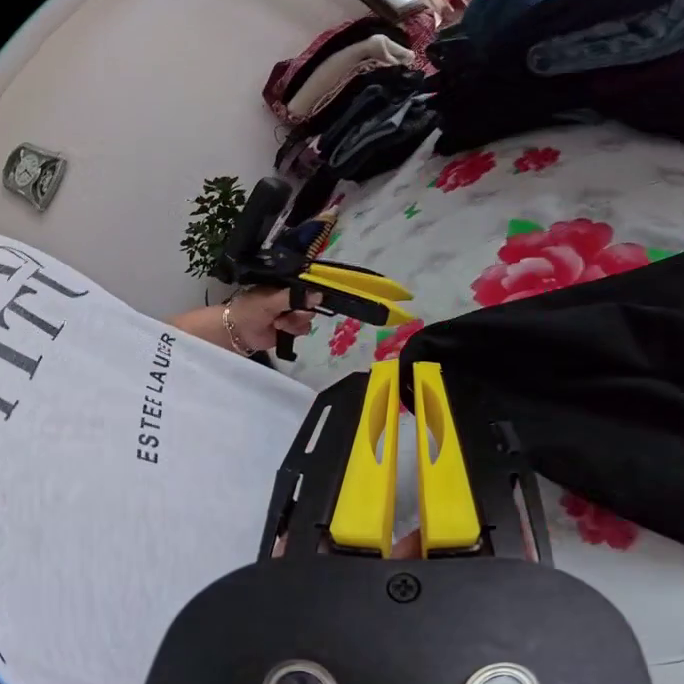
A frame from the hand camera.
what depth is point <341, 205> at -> ~92.5 cm
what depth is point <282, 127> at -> ~132.8 cm
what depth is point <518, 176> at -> ~34.4 cm
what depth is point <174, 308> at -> ~148.0 cm
